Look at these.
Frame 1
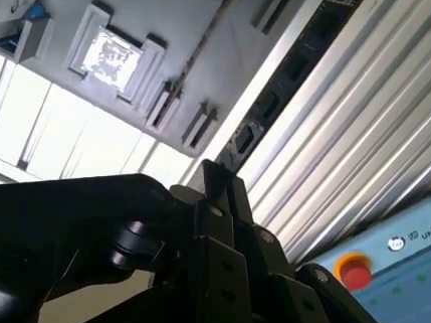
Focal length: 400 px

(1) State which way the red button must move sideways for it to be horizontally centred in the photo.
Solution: left
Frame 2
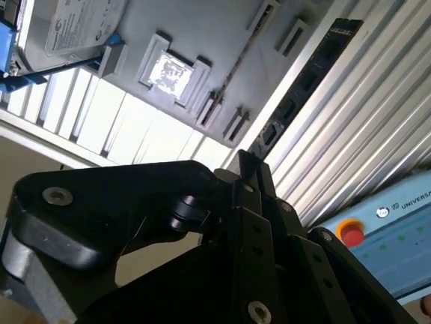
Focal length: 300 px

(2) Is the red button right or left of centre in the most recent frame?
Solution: right
